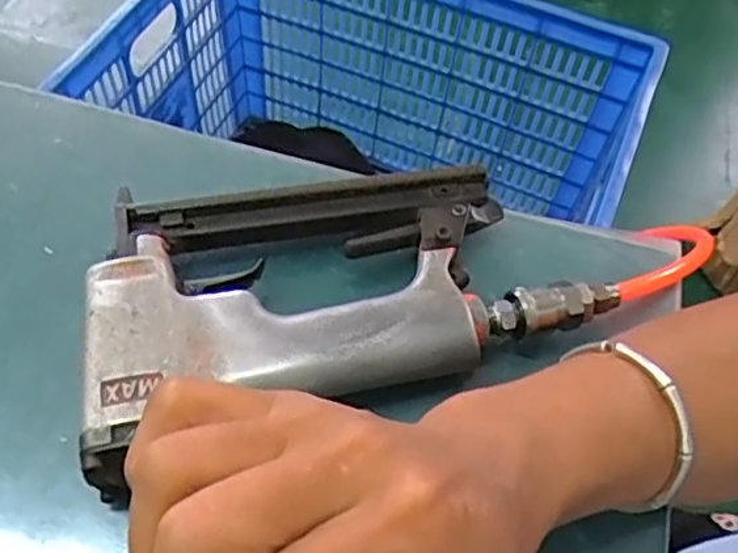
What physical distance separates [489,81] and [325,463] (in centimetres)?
105.9

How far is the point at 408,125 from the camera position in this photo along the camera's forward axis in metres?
1.288

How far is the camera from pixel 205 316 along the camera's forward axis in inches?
11.87

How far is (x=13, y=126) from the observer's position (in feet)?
1.281

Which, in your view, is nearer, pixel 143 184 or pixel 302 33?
pixel 143 184

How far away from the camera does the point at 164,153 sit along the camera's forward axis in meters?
0.382

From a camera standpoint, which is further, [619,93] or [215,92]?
[215,92]

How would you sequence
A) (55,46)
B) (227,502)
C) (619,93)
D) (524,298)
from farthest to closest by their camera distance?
(55,46) > (619,93) > (524,298) > (227,502)

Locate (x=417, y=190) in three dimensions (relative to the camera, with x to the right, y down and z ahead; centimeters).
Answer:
(2.4, -4.2, 35.5)

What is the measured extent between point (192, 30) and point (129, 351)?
0.944 metres

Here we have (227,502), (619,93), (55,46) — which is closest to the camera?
(227,502)

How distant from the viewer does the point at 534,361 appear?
0.338m

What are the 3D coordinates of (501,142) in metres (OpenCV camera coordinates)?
(0.222, -0.225, 1.226)

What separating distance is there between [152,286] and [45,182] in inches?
4.75

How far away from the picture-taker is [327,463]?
0.160 metres

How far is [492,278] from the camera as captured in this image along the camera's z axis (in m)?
0.363

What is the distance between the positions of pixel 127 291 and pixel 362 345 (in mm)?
98

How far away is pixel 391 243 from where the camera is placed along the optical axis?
0.345 m

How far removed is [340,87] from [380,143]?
5.46 inches

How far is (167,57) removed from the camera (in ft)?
3.543

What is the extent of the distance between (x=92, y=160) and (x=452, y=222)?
192 millimetres

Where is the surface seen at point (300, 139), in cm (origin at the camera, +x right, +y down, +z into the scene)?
(-12.6, -25.4, 134.9)

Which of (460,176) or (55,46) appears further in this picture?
(55,46)
